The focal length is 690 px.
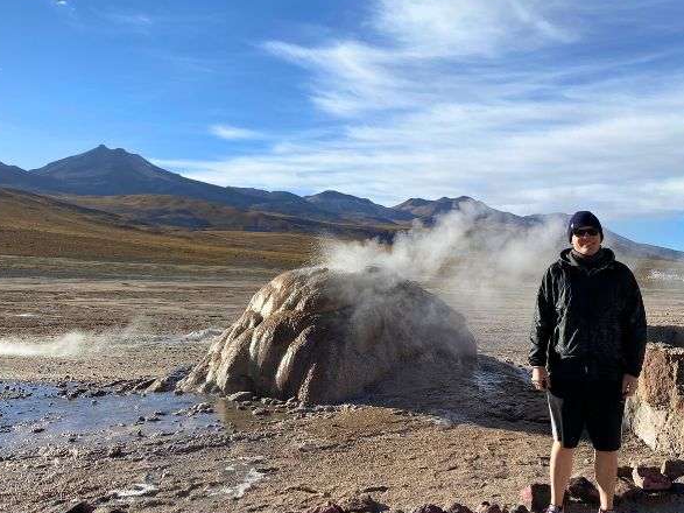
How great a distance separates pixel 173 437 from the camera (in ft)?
24.5

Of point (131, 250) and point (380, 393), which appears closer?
point (380, 393)

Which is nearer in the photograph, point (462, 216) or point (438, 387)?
point (438, 387)

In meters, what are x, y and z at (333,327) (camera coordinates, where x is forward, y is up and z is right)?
(9.45, -0.97, -0.11)

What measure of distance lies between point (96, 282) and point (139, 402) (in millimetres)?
27222

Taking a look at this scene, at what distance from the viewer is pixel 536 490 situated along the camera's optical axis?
5.07 meters

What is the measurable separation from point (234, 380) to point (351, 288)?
2.12 metres

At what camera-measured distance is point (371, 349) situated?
948 centimetres

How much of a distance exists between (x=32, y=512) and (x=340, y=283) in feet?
18.2

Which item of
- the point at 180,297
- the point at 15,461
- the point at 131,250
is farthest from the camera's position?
the point at 131,250

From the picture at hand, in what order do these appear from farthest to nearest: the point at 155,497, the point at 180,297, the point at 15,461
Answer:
1. the point at 180,297
2. the point at 15,461
3. the point at 155,497

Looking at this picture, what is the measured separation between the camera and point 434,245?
16.0 m

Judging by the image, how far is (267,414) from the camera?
27.7 feet

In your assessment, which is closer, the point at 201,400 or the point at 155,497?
the point at 155,497

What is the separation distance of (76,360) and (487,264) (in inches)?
669

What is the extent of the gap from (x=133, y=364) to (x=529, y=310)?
18.3 metres

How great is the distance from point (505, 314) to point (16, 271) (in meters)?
27.1

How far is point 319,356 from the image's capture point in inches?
363

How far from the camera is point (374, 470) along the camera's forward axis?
6.36 metres

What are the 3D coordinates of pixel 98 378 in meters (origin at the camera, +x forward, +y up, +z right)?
(11.10, -1.96, -3.90)

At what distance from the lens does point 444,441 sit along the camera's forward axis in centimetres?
727

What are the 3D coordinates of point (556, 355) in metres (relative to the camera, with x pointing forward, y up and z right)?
(4.64, -0.67, 1.46)

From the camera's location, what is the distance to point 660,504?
5.24 metres
